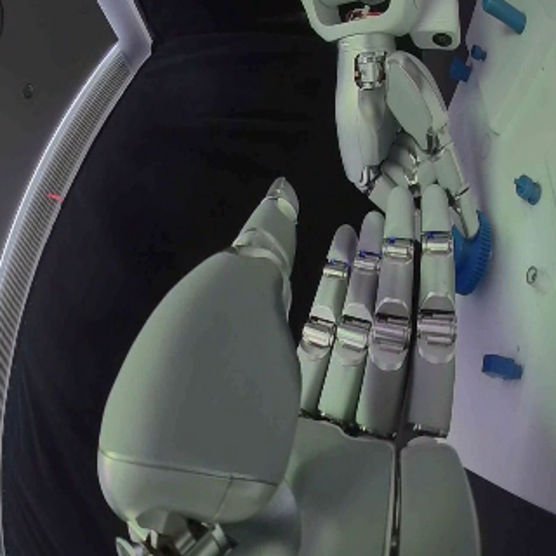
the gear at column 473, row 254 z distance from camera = 17 centimeters.
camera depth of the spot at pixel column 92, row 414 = 63 centimeters.
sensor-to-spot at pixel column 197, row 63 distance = 98 centimeters.
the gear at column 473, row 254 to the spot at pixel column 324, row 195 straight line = 52 centimeters.
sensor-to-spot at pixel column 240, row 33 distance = 96 centimeters.
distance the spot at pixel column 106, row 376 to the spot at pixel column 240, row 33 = 137 centimeters.
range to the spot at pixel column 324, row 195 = 66 centimeters.
